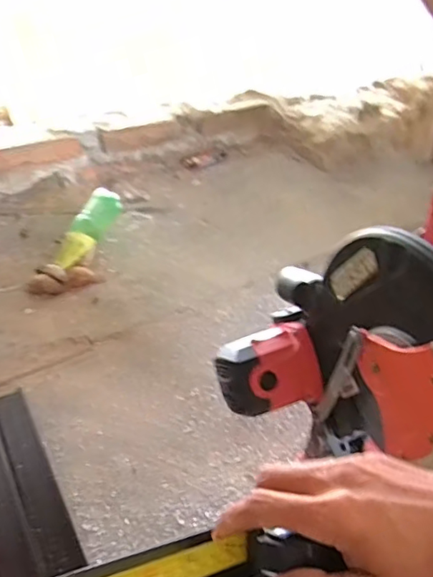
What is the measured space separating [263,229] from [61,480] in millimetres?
664

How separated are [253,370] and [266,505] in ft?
1.170

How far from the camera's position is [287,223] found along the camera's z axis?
1226 millimetres

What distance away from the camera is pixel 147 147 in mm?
1336

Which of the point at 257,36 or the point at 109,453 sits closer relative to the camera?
the point at 109,453

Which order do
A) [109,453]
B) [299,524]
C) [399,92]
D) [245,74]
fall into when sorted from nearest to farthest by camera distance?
[299,524]
[109,453]
[399,92]
[245,74]

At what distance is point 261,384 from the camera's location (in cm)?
64.4

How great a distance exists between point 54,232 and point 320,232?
531 mm

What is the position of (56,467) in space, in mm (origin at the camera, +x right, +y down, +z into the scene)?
(-221, 252, 790)

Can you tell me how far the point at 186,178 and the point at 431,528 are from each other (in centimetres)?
118.3

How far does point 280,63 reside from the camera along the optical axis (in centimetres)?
171.4

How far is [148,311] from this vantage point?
1.034 meters

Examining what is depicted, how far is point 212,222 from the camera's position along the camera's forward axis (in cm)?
123.2

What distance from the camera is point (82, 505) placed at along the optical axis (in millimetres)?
748

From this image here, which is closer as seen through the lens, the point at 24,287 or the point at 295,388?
the point at 295,388

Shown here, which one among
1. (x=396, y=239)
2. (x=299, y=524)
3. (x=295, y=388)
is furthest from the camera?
(x=295, y=388)

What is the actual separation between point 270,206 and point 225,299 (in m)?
0.308

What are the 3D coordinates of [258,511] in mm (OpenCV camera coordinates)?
(22, 121, 295)

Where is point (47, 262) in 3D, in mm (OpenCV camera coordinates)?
(-312, -42, 1116)

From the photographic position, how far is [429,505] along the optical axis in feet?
0.914

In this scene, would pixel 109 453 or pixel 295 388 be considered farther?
pixel 109 453

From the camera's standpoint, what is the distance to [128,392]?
0.894 meters

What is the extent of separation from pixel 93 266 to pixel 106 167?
12.18 inches
